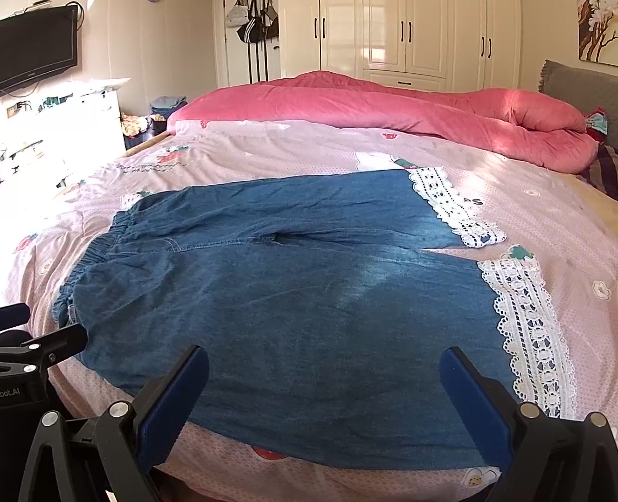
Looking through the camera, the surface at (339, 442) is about 14.4cm away.
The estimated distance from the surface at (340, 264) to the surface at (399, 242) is 7.7cm.
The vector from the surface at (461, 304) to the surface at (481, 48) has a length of 298.4cm.
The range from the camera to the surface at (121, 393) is 18.4cm.
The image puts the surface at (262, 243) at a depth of 30.2cm.
